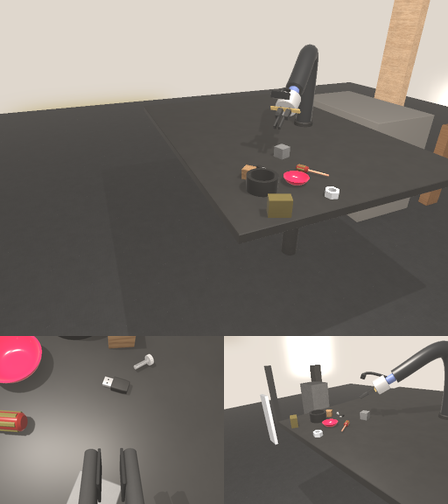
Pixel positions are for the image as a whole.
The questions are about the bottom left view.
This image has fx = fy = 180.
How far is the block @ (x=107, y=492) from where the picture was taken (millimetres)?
164 millimetres
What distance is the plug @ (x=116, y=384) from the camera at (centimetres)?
23.5 centimetres
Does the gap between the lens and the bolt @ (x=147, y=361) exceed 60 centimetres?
no
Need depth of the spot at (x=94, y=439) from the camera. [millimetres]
222 millimetres
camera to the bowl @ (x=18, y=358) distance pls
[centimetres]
25.8 centimetres
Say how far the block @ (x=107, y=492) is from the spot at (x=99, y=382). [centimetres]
14.2 centimetres
